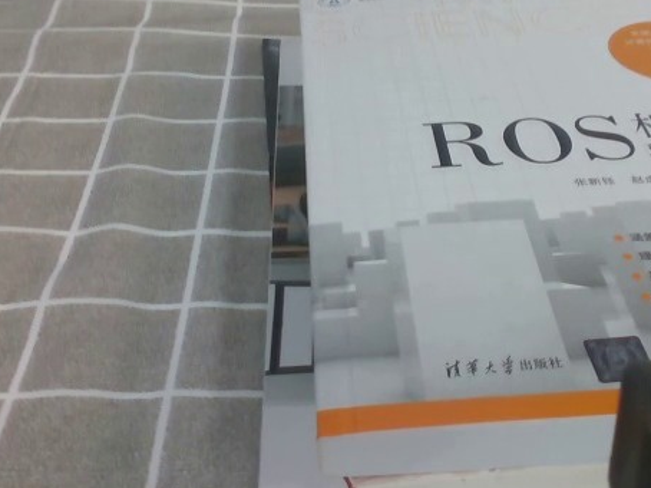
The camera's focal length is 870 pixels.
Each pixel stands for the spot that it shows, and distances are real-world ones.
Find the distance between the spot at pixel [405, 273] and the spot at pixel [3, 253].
About 17.3cm.
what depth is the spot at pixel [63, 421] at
About 27.1cm.
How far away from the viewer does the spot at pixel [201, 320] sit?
About 29.9cm.
